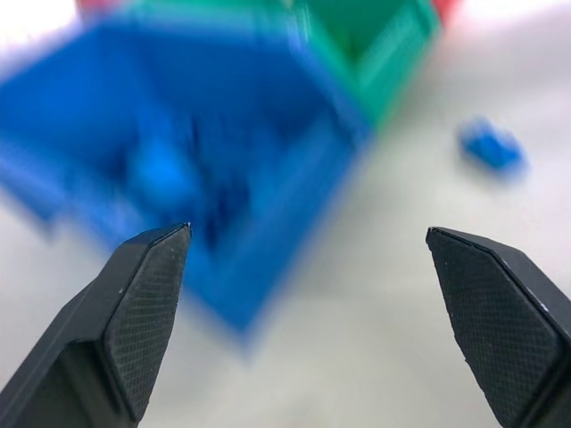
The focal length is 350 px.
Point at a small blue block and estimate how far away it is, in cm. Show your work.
Position in the image: (496, 149)
Edge pixels: (462, 128), (522, 165)
Span in pixels = sqrt((522 - 462)^2 + (165 - 128)^2) = 70 px
Real span: about 4.0 cm
Distance from the camera = focal length * real span / span in pixels = 350 * 4.0 / 70 = 20.0 cm
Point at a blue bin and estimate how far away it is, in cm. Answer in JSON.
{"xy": [155, 122], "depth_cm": 23.1}
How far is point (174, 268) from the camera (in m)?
0.09
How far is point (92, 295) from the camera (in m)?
0.06
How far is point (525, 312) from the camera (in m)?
0.06
